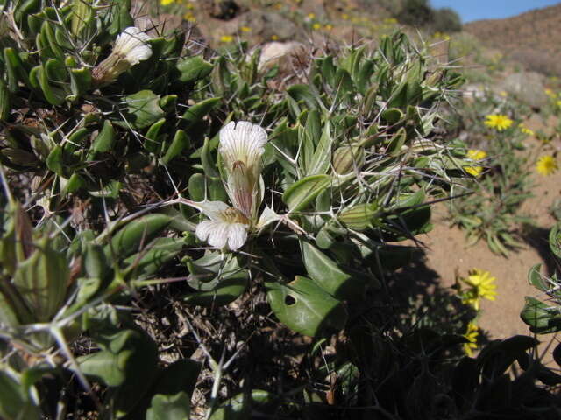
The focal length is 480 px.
<question>What is the distance between the thick succulent leaf at 306,307 and the green leaf at 124,367, measured point to point, in centimetres?</question>
<answer>6.3 cm.</answer>
<question>Could you estimate how far the green leaf at 124,367 is from the camera, in centimetres?</question>
<answer>13.4 cm.</answer>
<question>camera to the white flower at 243,164 distance pls
Report lengths in centimetres.</question>
<answer>16.5 cm.</answer>
